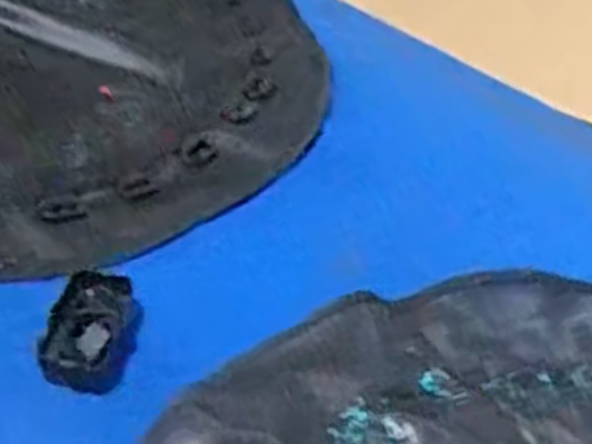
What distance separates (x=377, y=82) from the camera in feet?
3.626

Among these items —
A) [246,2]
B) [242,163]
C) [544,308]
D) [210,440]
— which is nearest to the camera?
[210,440]

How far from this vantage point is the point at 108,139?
982 millimetres

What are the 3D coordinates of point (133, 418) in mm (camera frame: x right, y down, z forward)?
(-108, 131, 690)

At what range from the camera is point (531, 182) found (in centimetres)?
111.9

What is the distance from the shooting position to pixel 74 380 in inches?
27.83

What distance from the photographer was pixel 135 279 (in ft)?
2.641

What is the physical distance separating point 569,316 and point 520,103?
415 millimetres

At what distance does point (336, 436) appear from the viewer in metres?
0.697

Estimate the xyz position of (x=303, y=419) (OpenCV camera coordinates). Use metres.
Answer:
(0.005, 0.133, 0.703)

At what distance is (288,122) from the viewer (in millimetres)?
1034

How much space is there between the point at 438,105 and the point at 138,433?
22.85 inches

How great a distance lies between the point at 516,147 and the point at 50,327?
0.598 metres

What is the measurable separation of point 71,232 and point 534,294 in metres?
0.380

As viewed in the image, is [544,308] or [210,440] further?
[544,308]

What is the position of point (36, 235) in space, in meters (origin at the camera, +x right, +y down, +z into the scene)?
(-0.213, 0.010, 0.851)

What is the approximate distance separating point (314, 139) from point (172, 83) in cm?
18.4

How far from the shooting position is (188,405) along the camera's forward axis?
0.703 m

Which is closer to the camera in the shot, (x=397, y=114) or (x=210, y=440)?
(x=210, y=440)

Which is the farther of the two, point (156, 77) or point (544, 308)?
point (156, 77)

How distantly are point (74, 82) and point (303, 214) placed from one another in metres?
0.300

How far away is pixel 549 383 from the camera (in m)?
0.794

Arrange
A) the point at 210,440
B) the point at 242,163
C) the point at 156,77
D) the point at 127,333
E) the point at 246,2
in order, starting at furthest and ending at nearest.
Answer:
the point at 246,2 → the point at 156,77 → the point at 242,163 → the point at 127,333 → the point at 210,440
